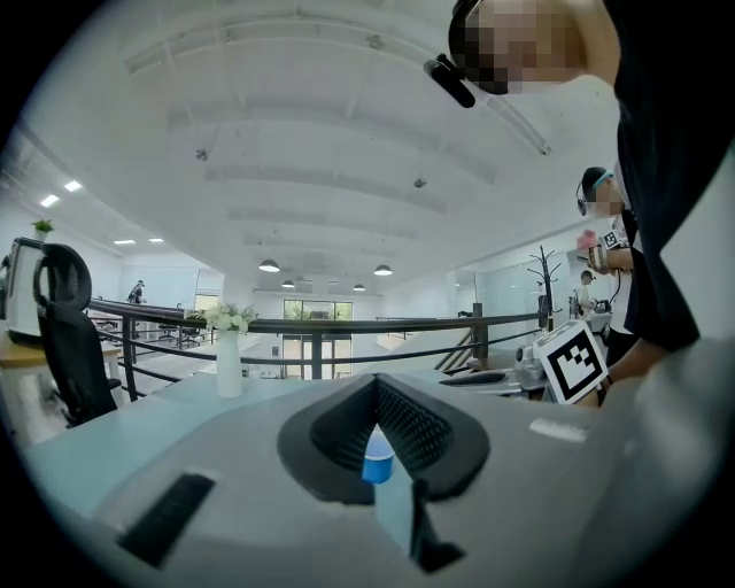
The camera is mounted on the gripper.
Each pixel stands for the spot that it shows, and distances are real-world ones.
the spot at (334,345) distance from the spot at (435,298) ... 5.04 metres
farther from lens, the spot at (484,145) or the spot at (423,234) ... the spot at (423,234)
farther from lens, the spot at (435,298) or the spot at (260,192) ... the spot at (435,298)
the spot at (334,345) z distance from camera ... 7.61 metres
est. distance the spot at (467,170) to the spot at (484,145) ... 0.53 metres
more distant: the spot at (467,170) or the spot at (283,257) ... the spot at (283,257)
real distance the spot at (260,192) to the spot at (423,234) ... 4.48 metres
